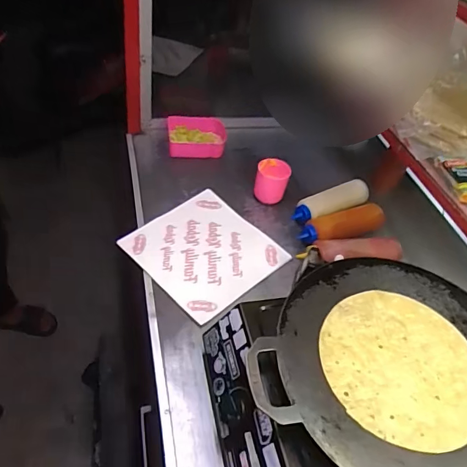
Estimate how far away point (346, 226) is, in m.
0.857
